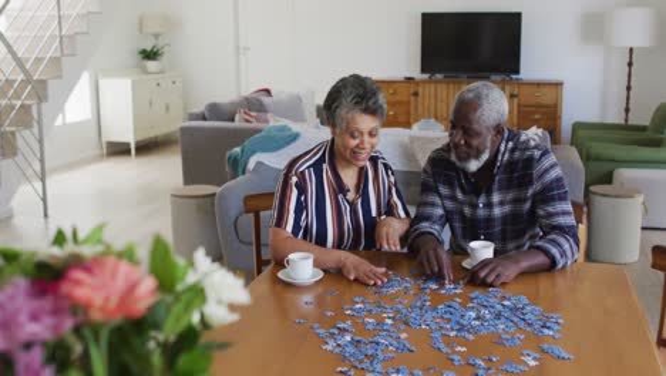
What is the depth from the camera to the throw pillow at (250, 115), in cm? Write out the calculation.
Opposite edges: (234, 115), (271, 118)
Physical span parallel to the image plane ~ 27.9 cm
Apparent span = sqrt((271 - 234)**2 + (118 - 115)**2) = 37 px
Focal length ~ 740 px
Depth = focal length * physical span / apparent span = 740 * 27.9 / 37 = 558.0 cm
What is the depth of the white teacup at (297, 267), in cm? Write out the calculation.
Opposite edges: (284, 264), (313, 264)
Physical span parallel to the image plane ~ 7.3 cm
Apparent span = 313 - 284 = 29 px
Depth = focal length * physical span / apparent span = 740 * 7.3 / 29 = 186.3 cm
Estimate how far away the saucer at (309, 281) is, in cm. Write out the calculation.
Opposite edges: (276, 277), (324, 275)
Physical span parallel to the image plane ~ 12.0 cm
Apparent span = sqrt((324 - 276)**2 + (277 - 275)**2) = 48 px
Depth = focal length * physical span / apparent span = 740 * 12.0 / 48 = 185.0 cm
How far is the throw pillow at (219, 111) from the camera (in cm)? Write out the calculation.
Opposite edges: (203, 110), (239, 107)
Physical span parallel to the image plane ~ 28.6 cm
Apparent span = sqrt((239 - 203)**2 + (110 - 107)**2) = 36 px
Depth = focal length * physical span / apparent span = 740 * 28.6 / 36 = 587.9 cm
